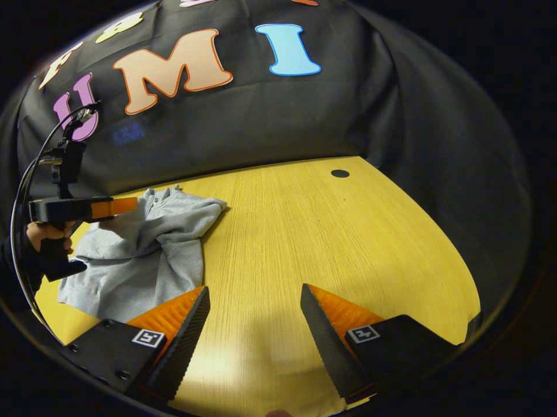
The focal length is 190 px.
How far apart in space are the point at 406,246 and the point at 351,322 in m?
0.276

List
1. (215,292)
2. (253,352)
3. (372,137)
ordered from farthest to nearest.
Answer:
(372,137)
(215,292)
(253,352)

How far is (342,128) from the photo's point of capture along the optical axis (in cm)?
56.9

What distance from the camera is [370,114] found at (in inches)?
21.07

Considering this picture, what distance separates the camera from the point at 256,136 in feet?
1.830

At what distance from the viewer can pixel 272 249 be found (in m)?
0.315

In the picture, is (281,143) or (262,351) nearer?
(262,351)

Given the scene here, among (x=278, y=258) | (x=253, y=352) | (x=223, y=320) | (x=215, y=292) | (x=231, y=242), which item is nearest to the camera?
(x=253, y=352)

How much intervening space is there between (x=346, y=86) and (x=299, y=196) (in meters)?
0.464

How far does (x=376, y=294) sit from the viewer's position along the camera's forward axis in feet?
0.707

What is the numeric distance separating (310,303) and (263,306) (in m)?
0.133

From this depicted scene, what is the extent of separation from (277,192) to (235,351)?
1.333 feet

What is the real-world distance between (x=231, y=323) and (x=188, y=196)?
40.5 cm

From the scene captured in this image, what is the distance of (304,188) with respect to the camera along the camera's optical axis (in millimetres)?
484

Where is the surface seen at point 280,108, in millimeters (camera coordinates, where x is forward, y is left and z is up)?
(503, -17, 351)

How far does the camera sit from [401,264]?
24.9 centimetres

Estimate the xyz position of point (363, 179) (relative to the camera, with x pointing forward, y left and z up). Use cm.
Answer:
(49.4, -24.7, 9.3)

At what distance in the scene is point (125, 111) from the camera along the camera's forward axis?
380 mm

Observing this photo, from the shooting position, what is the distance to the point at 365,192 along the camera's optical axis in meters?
0.439

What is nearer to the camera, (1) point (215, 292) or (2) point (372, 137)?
(1) point (215, 292)

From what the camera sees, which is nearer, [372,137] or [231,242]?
[231,242]

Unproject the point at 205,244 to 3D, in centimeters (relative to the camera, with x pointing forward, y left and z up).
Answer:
(33.5, 14.0, -8.0)

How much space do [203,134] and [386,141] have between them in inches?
25.71
